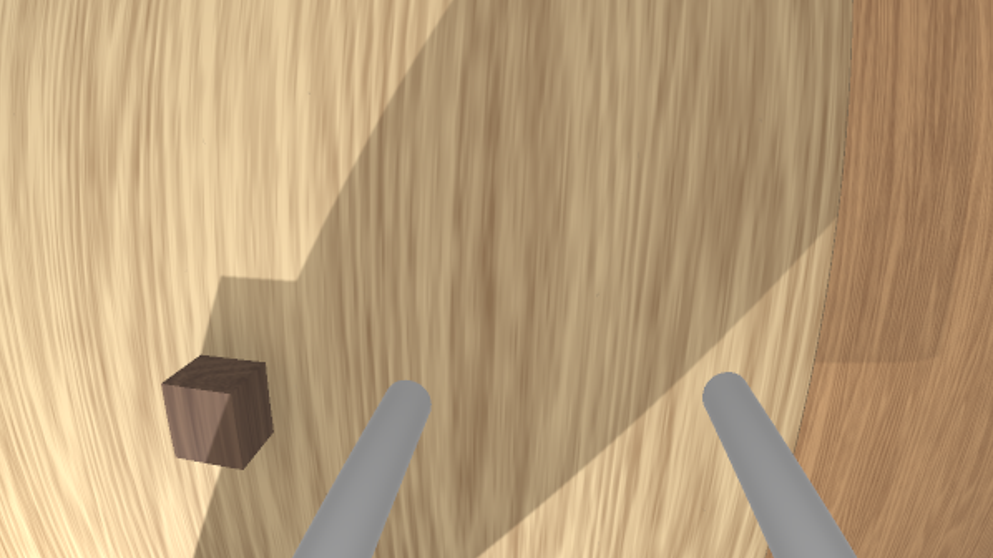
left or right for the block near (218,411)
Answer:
left
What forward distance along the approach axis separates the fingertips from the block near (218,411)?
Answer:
It's 7.8 cm.
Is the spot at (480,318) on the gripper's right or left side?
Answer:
For the spot at (480,318), it's left.
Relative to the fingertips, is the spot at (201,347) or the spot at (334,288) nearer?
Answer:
Pretty sure it's the spot at (334,288).
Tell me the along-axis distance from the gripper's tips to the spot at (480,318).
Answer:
That'd be 12.7 cm.
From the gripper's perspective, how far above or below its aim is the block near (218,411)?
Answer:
Looks like 5.5 cm down.
